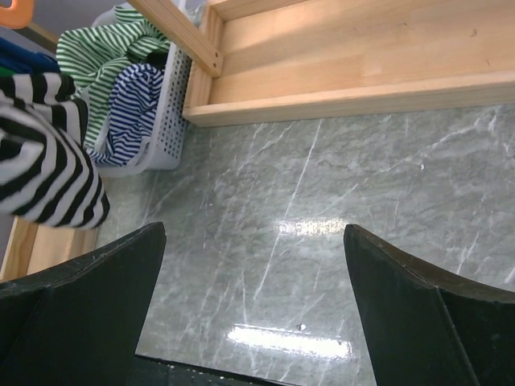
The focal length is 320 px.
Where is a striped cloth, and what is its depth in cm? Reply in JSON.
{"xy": [134, 96], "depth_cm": 52.1}
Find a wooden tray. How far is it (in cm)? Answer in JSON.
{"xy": [298, 59], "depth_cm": 52.2}
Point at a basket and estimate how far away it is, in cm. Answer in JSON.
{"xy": [162, 154], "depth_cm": 52.2}
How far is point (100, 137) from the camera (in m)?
0.53
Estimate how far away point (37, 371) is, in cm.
7.1
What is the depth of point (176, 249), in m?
0.56
